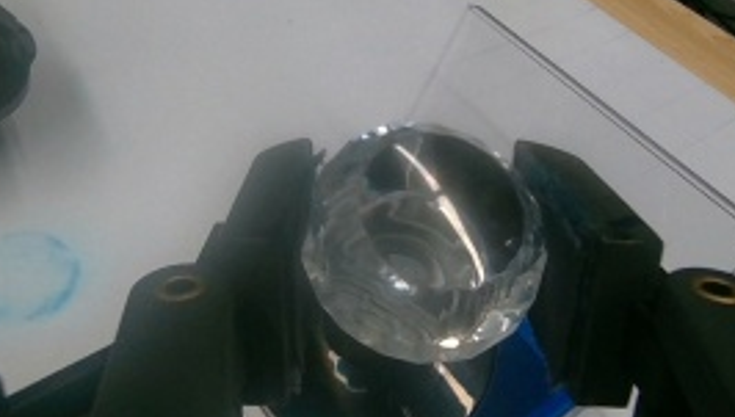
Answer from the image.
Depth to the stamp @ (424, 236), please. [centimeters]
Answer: 8.8
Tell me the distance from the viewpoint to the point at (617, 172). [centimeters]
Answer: 21.1
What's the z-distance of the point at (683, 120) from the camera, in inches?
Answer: 13.8
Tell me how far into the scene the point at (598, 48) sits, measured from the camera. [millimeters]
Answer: 386
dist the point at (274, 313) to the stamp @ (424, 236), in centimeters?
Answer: 2.5
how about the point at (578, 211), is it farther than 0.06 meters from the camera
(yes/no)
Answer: Yes.
